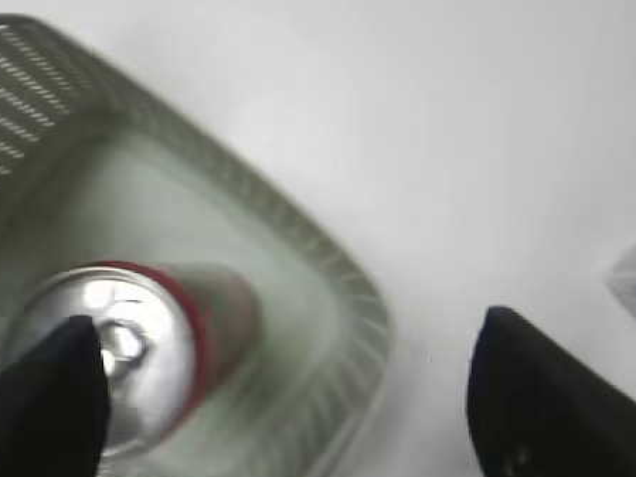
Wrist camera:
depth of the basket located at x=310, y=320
15.1 in
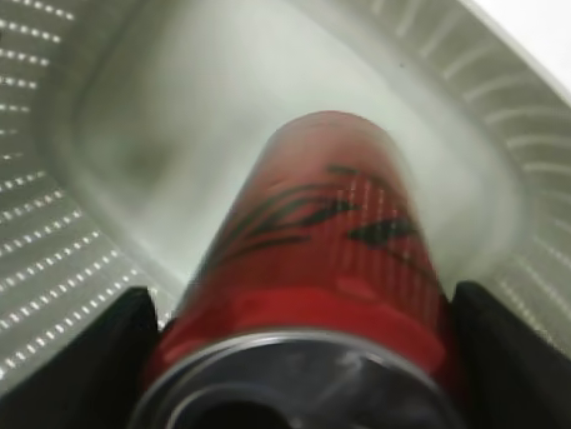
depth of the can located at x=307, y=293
3.6 in
